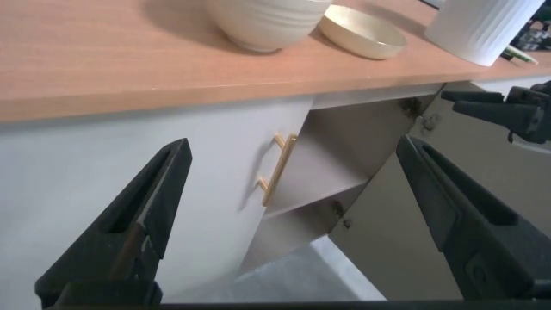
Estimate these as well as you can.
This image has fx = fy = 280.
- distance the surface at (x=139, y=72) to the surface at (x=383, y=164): 0.625 meters.
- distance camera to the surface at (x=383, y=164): 0.720 meters.
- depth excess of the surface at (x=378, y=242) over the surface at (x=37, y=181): 0.593 meters.
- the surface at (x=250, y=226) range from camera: 0.553 meters.
